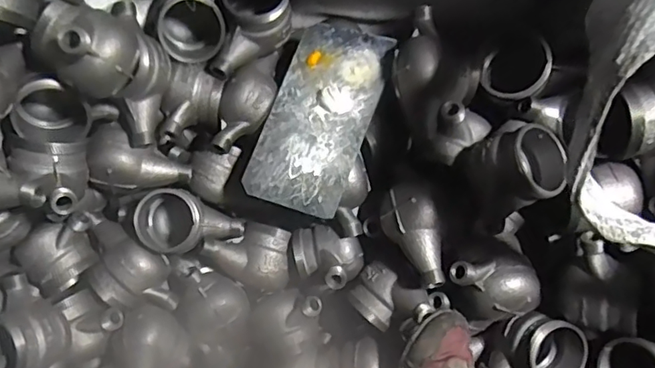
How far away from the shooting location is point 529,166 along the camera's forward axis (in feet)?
2.001

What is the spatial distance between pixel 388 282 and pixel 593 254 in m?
0.221

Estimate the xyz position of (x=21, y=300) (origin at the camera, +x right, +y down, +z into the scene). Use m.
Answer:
(-0.340, 0.129, 0.566)

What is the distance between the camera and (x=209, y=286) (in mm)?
648

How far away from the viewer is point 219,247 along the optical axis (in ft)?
2.164

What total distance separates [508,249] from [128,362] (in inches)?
18.07

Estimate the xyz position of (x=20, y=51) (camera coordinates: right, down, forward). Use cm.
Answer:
(-30.4, -13.1, 52.1)

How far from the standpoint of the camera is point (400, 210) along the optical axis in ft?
1.977

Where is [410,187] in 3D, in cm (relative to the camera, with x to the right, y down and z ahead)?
(9.5, 0.5, 62.3)

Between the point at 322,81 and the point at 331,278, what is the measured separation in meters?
0.236

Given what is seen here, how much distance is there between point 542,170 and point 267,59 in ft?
1.151

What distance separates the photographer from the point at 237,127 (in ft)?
2.111

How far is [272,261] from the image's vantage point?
668mm

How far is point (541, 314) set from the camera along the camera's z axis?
626 millimetres

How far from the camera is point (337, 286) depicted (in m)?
0.628

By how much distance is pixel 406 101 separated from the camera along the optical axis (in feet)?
2.006

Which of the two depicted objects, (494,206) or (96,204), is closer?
(494,206)

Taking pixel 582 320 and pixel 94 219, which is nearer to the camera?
pixel 582 320

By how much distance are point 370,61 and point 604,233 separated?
0.325 m

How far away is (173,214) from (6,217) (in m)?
0.207

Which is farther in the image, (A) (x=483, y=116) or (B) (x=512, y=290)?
(A) (x=483, y=116)
